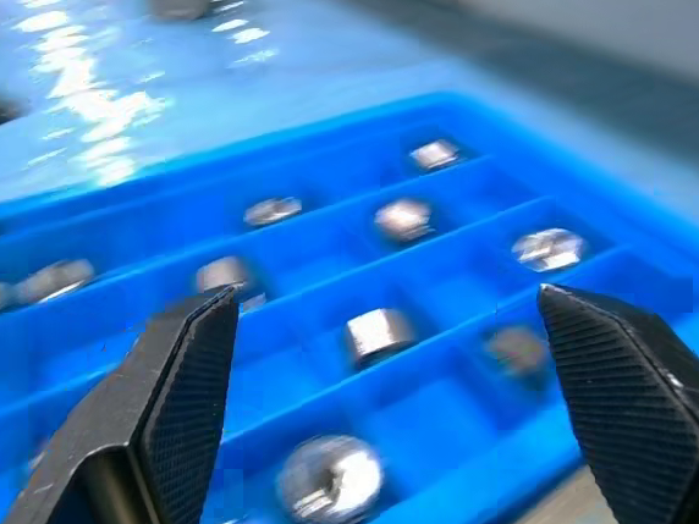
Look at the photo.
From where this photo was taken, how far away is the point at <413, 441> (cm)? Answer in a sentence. Its depth is about 19 cm.
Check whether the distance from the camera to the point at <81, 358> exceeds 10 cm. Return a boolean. true
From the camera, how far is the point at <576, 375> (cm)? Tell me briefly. 9 cm from the camera.
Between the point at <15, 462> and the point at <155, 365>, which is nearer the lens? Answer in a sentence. That's the point at <155, 365>.
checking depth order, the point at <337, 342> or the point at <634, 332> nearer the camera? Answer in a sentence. That's the point at <634, 332>.
